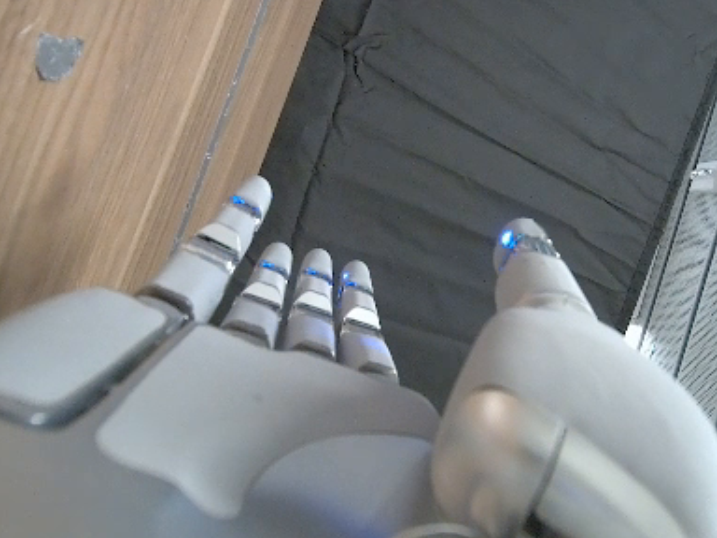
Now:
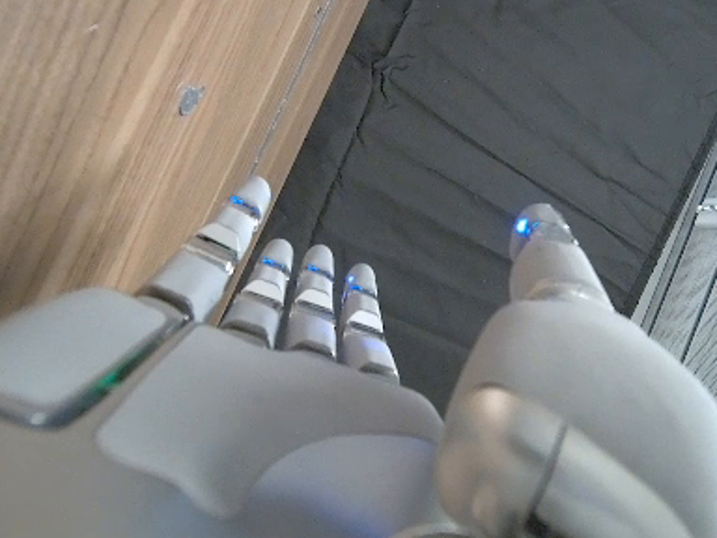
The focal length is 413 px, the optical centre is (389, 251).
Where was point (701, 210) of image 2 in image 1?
[695, 175]
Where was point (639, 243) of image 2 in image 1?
[642, 215]
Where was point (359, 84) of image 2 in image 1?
[330, 68]
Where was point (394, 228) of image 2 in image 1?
[382, 222]
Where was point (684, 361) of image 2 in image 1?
[690, 332]
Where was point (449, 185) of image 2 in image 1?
[437, 171]
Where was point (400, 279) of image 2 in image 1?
[392, 276]
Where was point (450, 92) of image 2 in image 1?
[431, 69]
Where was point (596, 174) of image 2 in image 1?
[592, 145]
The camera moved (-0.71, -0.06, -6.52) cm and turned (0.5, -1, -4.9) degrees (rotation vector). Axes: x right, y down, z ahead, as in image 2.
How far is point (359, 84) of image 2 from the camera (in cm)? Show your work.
Match in image 1: (330, 68)
Lens distortion: small, but non-square pixels can throw off triangulation
Depth by eye ≈ 78.1 cm
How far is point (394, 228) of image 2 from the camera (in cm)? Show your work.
Match in image 1: (382, 222)
Lens distortion: small
Corrected for the turn = (382, 222) rotated by (-0.5, 1, 4.9) degrees = (392, 225)
Disparity in y = 225 − 228 = -3 px, too small to triangulate
Depth by eye ≈ 83.0 cm
